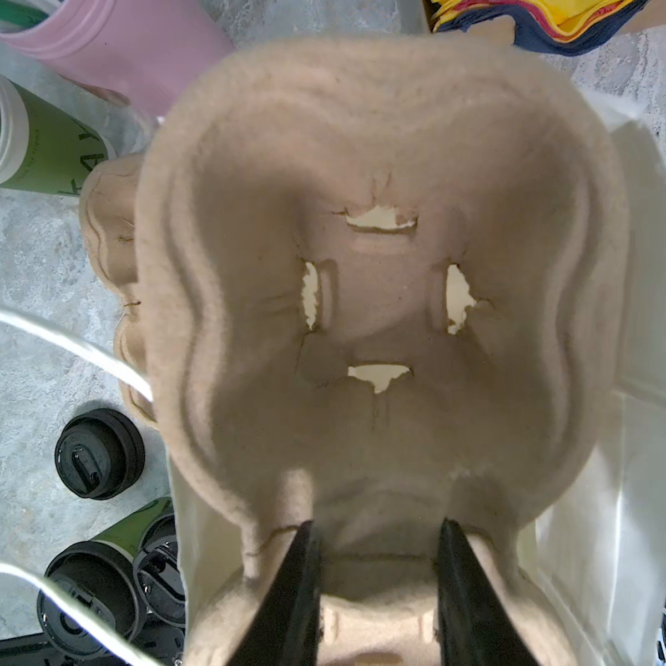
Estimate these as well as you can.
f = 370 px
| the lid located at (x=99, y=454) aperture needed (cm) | 9 |
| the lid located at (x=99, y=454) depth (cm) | 38 |
